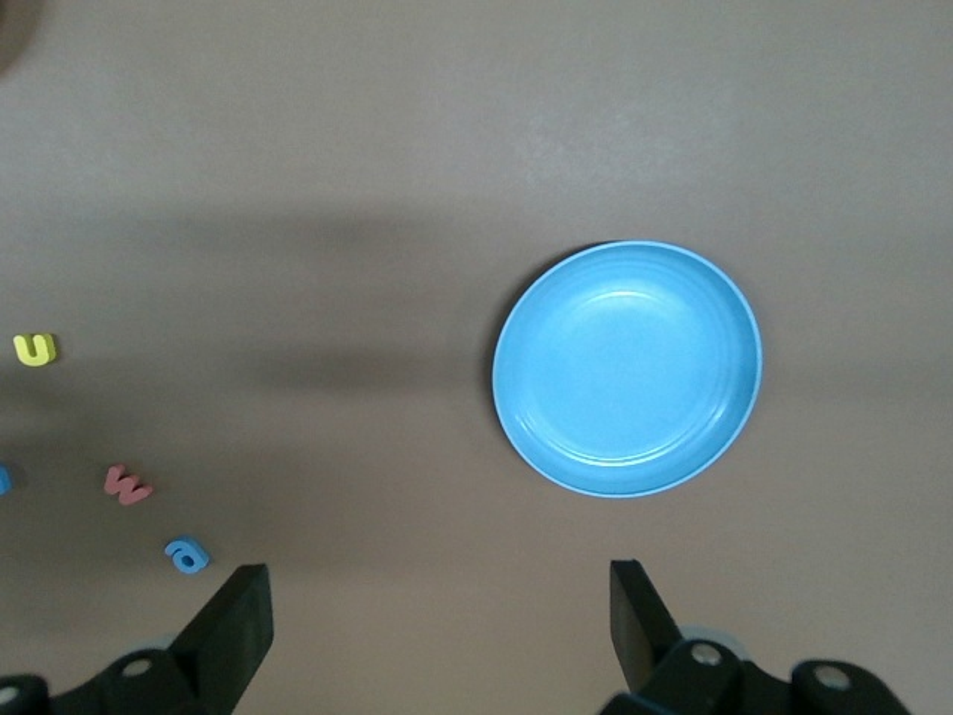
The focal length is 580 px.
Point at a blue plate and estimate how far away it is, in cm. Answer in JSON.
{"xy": [627, 364], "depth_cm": 43.8}
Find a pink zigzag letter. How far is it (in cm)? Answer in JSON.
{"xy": [121, 484], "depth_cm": 46.0}
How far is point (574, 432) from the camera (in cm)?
45.2
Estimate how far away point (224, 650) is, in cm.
12.1
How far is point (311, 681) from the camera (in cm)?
52.9
